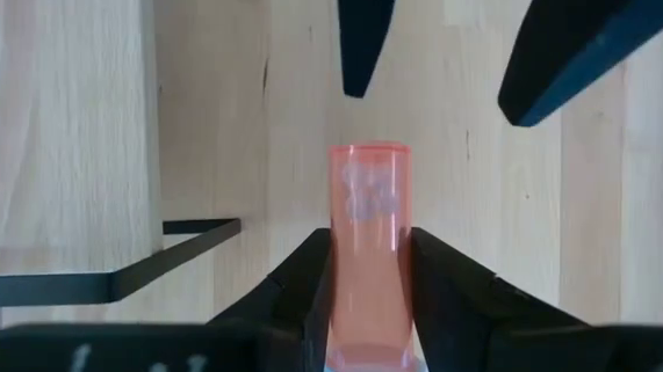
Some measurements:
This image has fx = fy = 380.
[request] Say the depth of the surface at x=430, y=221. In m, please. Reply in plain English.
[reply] The camera is 0.305 metres from the surface at x=430, y=221.
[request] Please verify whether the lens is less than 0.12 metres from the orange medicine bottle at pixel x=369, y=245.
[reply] Yes.
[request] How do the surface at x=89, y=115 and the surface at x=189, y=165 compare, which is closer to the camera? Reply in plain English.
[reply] Pretty sure it's the surface at x=89, y=115.
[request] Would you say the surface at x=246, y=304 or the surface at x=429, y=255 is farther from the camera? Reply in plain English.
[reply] The surface at x=429, y=255, I'd say.
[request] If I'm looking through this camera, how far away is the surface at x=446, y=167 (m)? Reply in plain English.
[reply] 0.305 metres, roughly.
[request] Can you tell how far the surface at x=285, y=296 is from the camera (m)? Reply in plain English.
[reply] 0.067 metres or so.
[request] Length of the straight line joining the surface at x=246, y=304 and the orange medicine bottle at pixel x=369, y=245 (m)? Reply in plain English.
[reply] That's roughly 0.041 metres.
